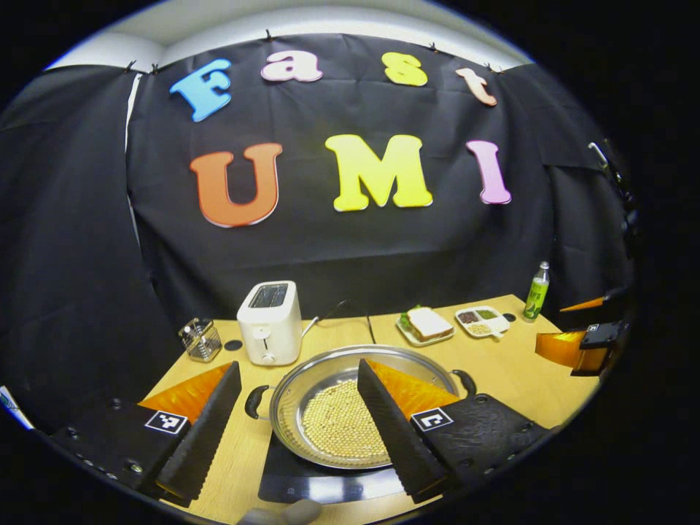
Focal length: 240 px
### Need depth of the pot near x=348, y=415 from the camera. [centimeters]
27.5

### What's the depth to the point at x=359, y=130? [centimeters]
63.1

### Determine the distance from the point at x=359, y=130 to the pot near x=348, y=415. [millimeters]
807

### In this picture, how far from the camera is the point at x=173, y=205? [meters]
0.563

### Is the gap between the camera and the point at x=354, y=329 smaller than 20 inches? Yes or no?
No.

